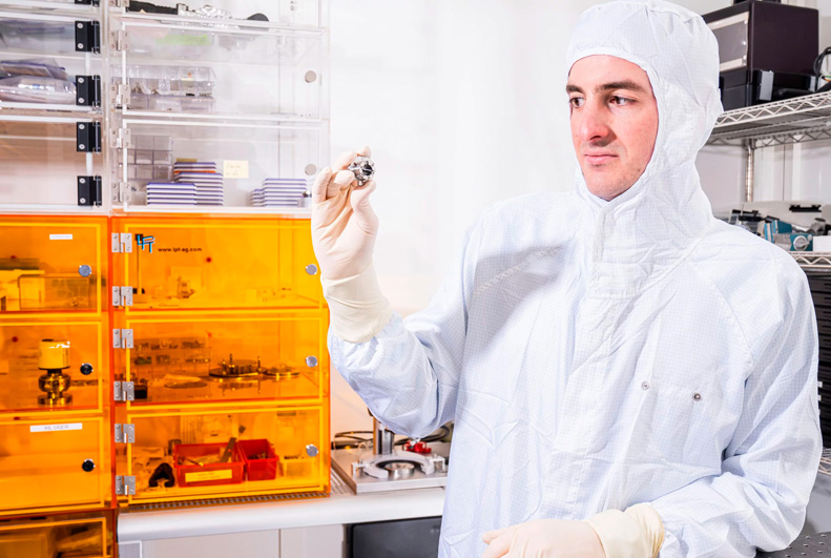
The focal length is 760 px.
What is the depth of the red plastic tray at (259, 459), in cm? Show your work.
Edges: (257, 439), (257, 480)
Physical size ≈ 13.5 cm
Size in pixels = 480 − 439 = 41 px
Depth = focal length × physical size / size in pixels = 760 × 13.5 / 41 = 250.2 cm
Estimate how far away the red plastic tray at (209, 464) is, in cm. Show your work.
Edges: (174, 466), (244, 462)
Physical size ≈ 22.3 cm
Size in pixels = √((244 − 174)² + (466 − 462)²) = 70 px
Depth = focal length × physical size / size in pixels = 760 × 22.3 / 70 = 242.1 cm
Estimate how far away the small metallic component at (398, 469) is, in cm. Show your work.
Edges: (384, 466), (417, 465)
Physical size ≈ 11.1 cm
Size in pixels = √((417 − 384)² + (466 − 465)²) = 33 px
Depth = focal length × physical size / size in pixels = 760 × 11.1 / 33 = 255.6 cm
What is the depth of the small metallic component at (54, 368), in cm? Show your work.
Edges: (53, 339), (55, 405)
Physical size ≈ 20.4 cm
Size in pixels = √((55 − 53)² + (405 − 339)²) = 66 px
Depth = focal length × physical size / size in pixels = 760 × 20.4 / 66 = 234.9 cm
